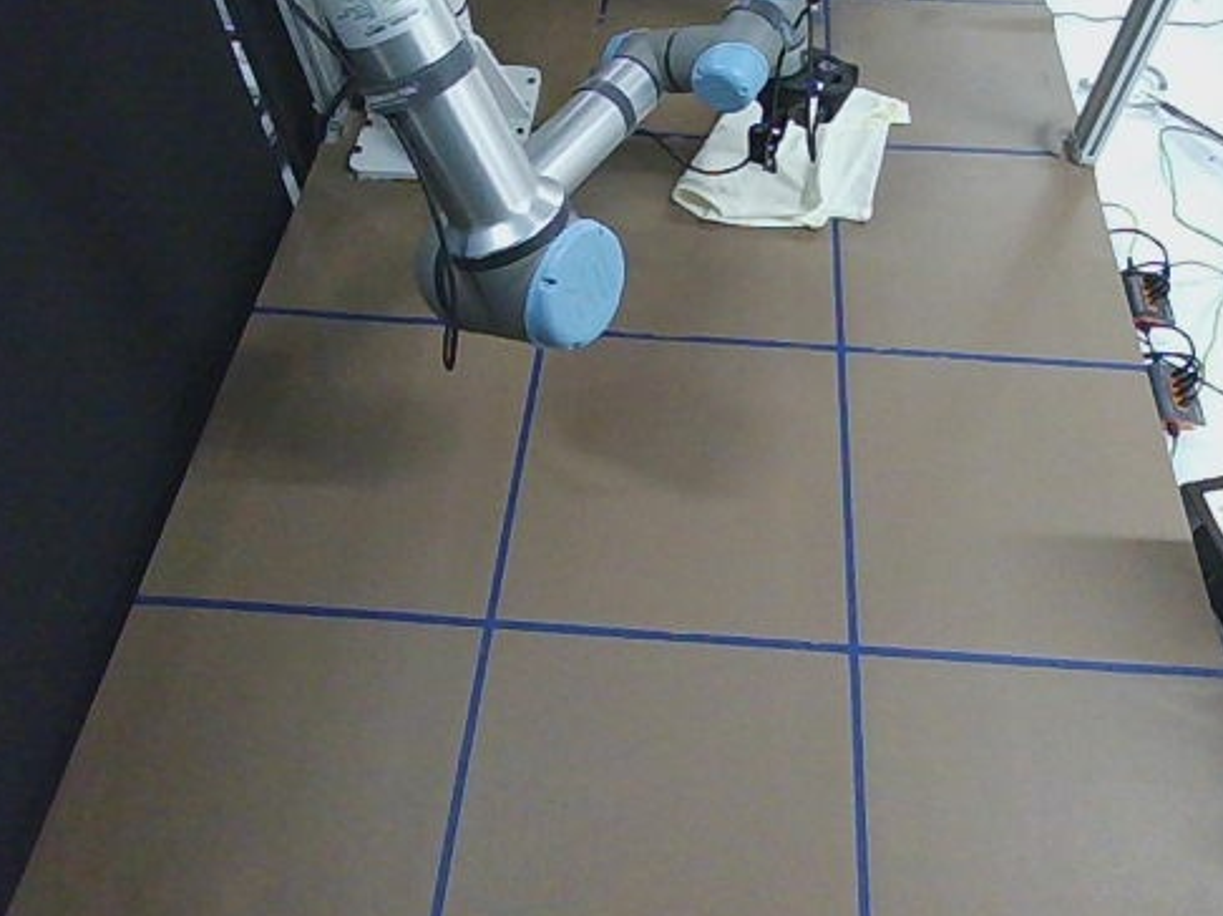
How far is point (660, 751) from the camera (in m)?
0.948
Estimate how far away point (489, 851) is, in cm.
89.2
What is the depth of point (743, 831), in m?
0.903
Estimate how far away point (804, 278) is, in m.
1.307
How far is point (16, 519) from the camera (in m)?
0.899
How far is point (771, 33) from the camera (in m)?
1.040
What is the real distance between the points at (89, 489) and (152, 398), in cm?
14.5
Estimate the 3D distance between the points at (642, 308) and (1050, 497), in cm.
56.8
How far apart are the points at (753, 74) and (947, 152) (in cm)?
55.1
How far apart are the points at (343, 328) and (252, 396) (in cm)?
14.5
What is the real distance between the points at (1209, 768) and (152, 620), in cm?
112.1
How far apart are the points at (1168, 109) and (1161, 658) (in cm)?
107.3
